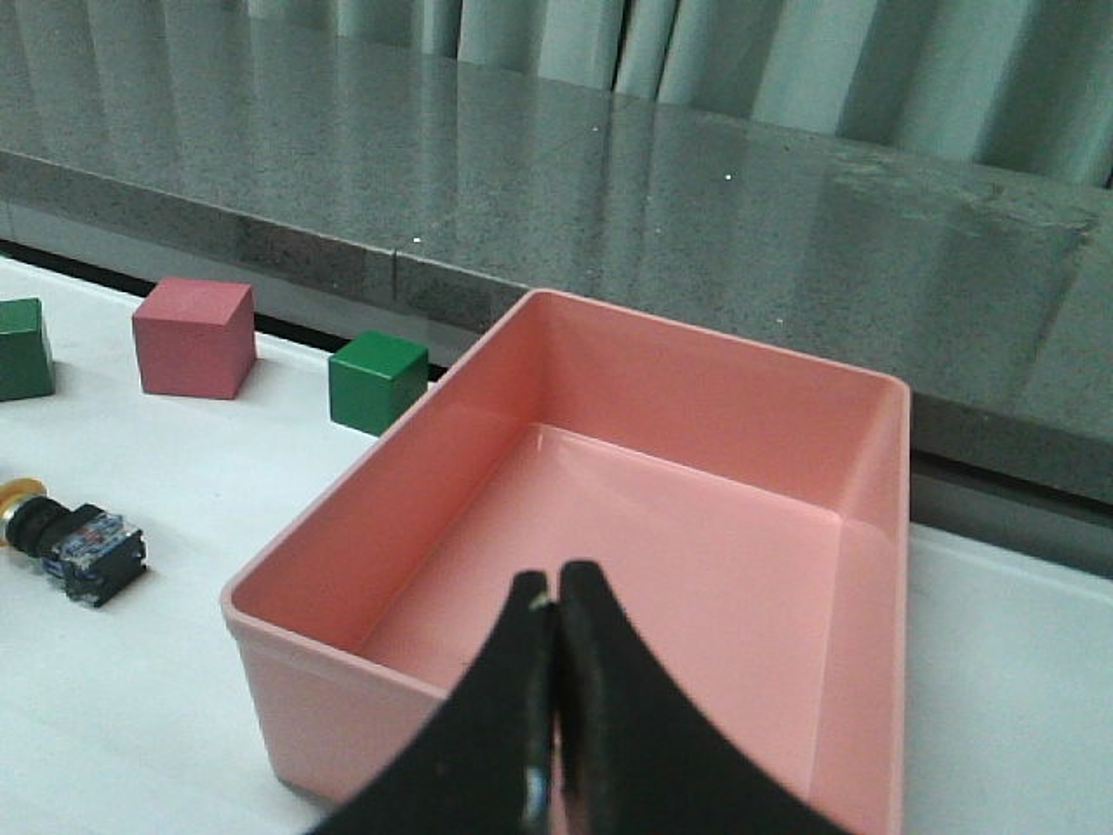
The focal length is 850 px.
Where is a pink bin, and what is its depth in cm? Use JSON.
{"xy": [724, 470], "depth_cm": 56.2}
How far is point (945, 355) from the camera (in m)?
0.560
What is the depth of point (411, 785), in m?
0.067
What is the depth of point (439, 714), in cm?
7.9
